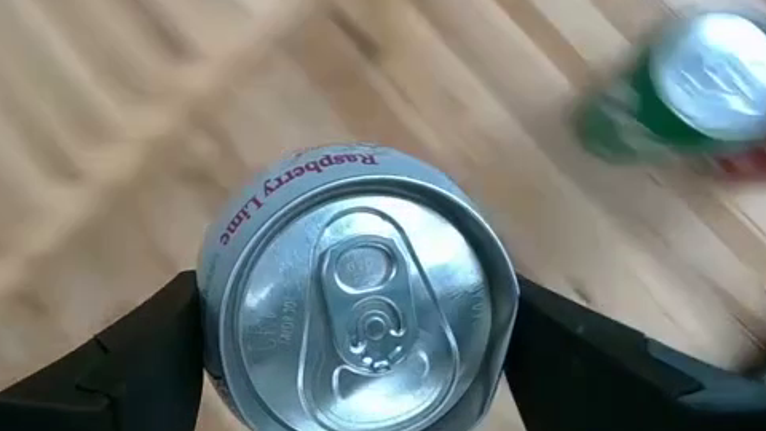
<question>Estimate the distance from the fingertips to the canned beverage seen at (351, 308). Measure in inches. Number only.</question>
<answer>0.9</answer>
